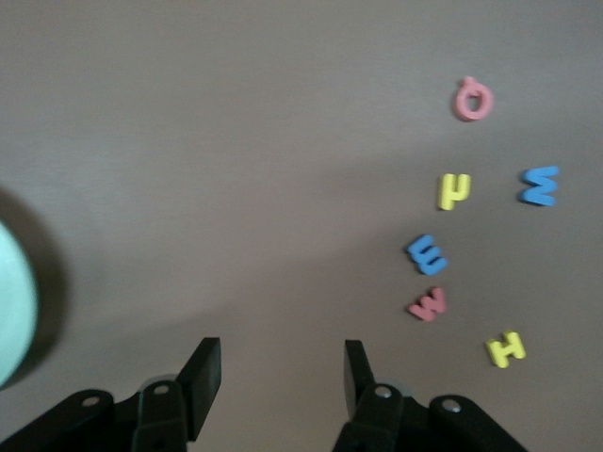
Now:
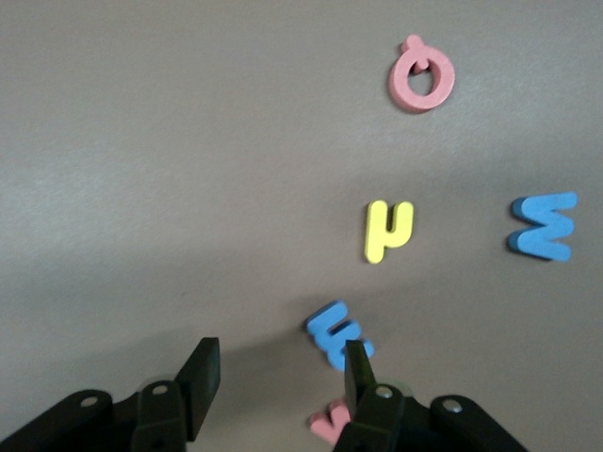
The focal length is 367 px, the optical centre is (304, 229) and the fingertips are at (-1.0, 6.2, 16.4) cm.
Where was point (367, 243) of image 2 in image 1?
[441, 198]
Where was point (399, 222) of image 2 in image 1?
[461, 186]
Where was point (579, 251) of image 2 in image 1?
[559, 200]
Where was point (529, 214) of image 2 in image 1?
[530, 179]
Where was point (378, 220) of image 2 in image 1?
[448, 185]
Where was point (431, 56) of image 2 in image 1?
[478, 88]
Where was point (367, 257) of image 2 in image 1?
[441, 207]
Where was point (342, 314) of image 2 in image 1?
[428, 241]
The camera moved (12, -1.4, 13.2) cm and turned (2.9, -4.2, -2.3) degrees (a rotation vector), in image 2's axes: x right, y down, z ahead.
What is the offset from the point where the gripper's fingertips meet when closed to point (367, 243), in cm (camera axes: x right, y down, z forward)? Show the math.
Same point in image 1: (441, 198)
Lens distortion: small
Without the rotation = (441, 198) rotated by (-2.9, 4.2, 2.3) degrees = (473, 222)
Shift in x = 473 - 367 = 106 px
Pixels from centre = 473 - 304 = 169 px
Depth = (focal length * move right - pixels from centre * move ahead) / shift = (367 * 12 - 169 * 13.2) / 106 = (4404 - 2230.8) / 106 = 2173.2 / 106 = 20.5 cm
Right of the camera = (x - centre x) * depth / focal length = (367 - 304) * 20.5 / 367 = 3.5 cm
Down from the camera = (y - centre y) * depth / focal length = (243 - 229) * 20.5 / 367 = 0.8 cm
From the fingertips = (right, down, depth) - fingertips = (3.5, 0.8, 20.5) - (-1.0, 6.2, 16.4) = (4.5, -5.4, 4.1) cm
Between the fingers? no
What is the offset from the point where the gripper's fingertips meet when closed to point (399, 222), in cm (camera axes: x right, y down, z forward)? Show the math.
Same point in image 1: (461, 186)
Lens distortion: small
Without the rotation = (461, 186) rotated by (-2.9, 4.2, 2.3) degrees = (494, 211)
Shift in x = 494 - 399 = 95 px
Pixels from centre = 494 - 304 = 190 px
Depth = (focal length * move right - pixels from centre * move ahead) / shift = (367 * 12 - 190 * 13.2) / 95 = (4404 - 2508) / 95 = 1896 / 95 = 20.0 cm
Right of the camera = (x - centre x) * depth / focal length = (399 - 304) * 20.0 / 367 = 5.2 cm
Down from the camera = (y - centre y) * depth / focal length = (222 - 229) * 20.0 / 367 = -0.4 cm
From the fingertips = (right, down, depth) - fingertips = (5.2, -0.4, 20.0) - (-1.0, 6.2, 16.4) = (6.2, -6.6, 3.6) cm
Between the fingers? no
